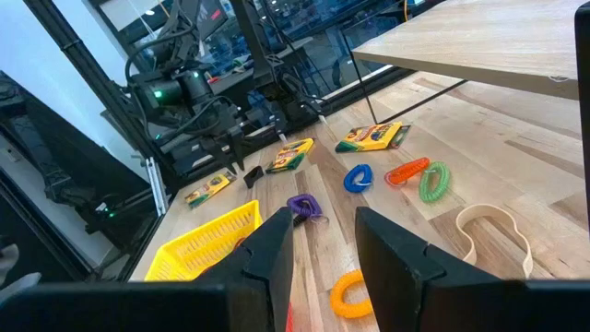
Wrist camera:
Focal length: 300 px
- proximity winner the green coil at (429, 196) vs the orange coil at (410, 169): The green coil
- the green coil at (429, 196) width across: 3.2 cm
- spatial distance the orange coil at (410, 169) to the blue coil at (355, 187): 7.6 cm
